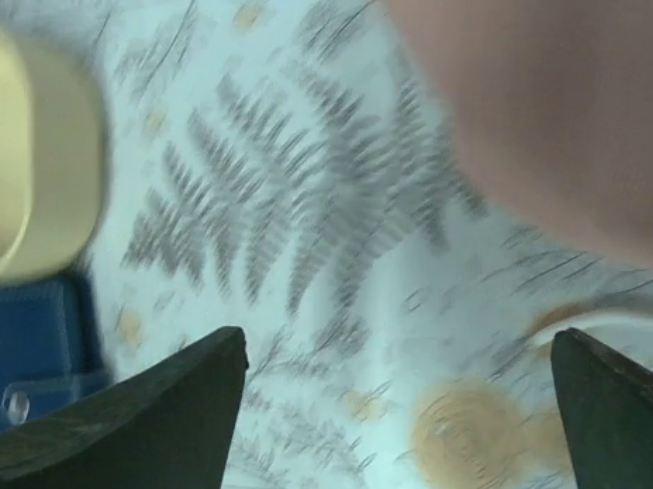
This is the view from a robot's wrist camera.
Prompt: are my fingertips left of the beige oval plastic dish @ (41, 94)? Answer yes or no.
Response: No

Prompt: quick check: gripper to the left of the card holder @ (16, 347)? Answer yes or no.
Response: No

Prompt: Considering only the image's vertical axis, to reach the card holder @ (16, 347), which way does the beige oval plastic dish @ (41, 94) need to move?
Response: Down

Prompt: If the gripper travels 7 cm the way it's pointing, do its fingertips pass the point level with the beige oval plastic dish @ (41, 94)? Answer yes or no.
Response: No

Prompt: Will moving the gripper forward by 3.7 cm overshoot the card holder @ (16, 347) at the fingertips? Answer yes or no.
Response: No

